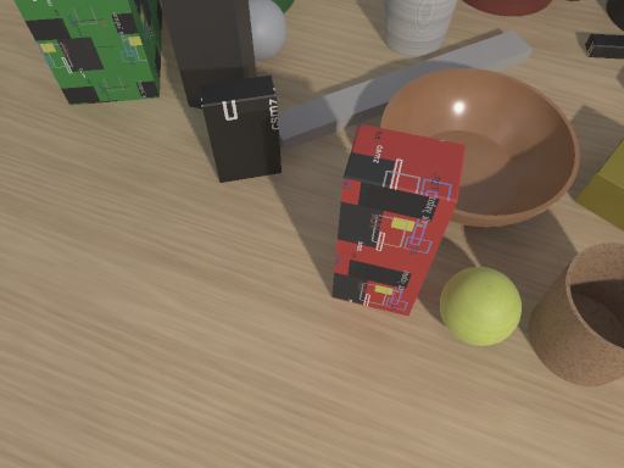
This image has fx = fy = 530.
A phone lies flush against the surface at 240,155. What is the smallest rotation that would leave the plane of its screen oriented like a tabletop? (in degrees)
90°.
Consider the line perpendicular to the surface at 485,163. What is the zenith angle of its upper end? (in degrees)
0°.
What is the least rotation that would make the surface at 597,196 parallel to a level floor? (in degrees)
90°.
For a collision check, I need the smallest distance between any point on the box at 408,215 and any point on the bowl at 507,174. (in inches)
0.9 inches.
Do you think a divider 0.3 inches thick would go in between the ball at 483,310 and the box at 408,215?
Yes.
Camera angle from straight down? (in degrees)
31°.
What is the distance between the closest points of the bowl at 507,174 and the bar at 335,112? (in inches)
0.6 inches.
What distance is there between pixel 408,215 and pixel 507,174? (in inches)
6.2 inches.
